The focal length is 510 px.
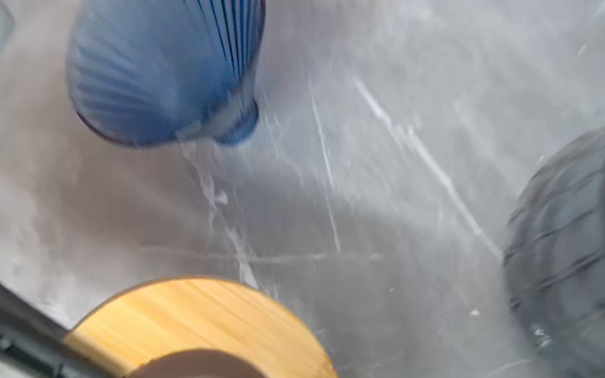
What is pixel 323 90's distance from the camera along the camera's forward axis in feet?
0.911

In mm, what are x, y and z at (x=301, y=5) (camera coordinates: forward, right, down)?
(299, -2, -97)

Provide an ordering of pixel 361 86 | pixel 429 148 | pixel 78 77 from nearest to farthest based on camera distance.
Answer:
1. pixel 78 77
2. pixel 429 148
3. pixel 361 86

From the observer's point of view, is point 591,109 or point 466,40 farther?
point 466,40

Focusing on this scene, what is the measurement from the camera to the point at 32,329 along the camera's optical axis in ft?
0.413

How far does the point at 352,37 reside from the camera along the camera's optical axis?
0.283 m

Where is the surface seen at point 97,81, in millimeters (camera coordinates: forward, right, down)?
(230, -95, -45)

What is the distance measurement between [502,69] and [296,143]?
10.4cm

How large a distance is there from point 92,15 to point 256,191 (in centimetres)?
11.1

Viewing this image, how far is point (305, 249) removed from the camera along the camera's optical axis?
0.253 metres

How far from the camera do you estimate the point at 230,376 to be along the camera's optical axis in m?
0.148

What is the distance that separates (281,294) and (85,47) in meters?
0.144

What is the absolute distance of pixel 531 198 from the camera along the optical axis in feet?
0.706

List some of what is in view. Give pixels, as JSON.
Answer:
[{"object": "flat wooden ring", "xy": [207, 325]}]

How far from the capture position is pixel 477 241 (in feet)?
0.762

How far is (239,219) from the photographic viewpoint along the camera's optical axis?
26.8 cm

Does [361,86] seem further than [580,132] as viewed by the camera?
Yes

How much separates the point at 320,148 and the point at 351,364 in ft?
0.338
